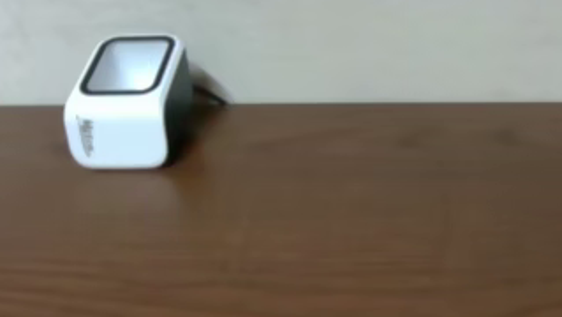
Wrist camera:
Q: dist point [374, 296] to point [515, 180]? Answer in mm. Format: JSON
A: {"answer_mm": 181}
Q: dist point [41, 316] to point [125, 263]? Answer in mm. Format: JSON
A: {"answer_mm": 61}
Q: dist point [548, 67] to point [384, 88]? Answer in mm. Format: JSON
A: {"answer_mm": 171}
